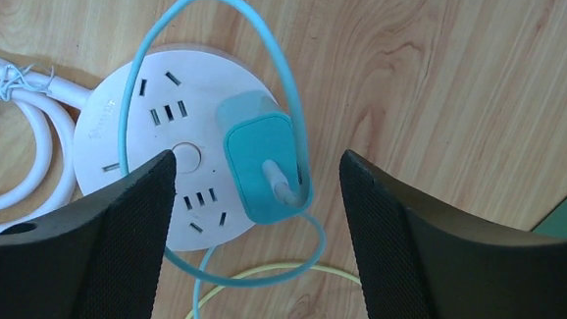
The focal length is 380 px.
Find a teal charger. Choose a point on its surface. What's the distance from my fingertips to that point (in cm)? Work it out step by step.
Where the fingertips would meet: at (257, 165), depth ≈ 14.9 cm
Teal charger: at (257, 129), depth ≈ 13.3 cm
Forward = object depth − fingertip depth = 13.3 − 14.9 = -1.6 cm
Right of the fingertips ≈ 0.0 cm
Down from the fingertips ≈ -1.5 cm
Total distance = √(forward² + right² + down²) = √((-1.6)² + 0.0² + (-1.5)²) = 2.2 cm
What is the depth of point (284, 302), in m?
0.241
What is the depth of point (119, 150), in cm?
17.0
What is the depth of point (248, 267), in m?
0.230
